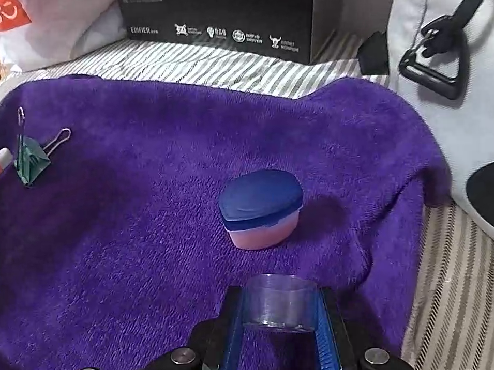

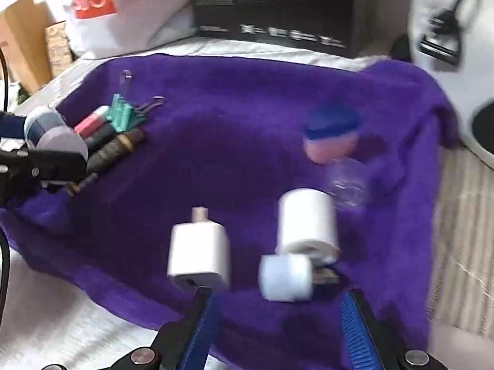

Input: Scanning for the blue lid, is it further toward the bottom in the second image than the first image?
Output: No
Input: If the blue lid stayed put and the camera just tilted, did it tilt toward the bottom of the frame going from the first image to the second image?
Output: Yes
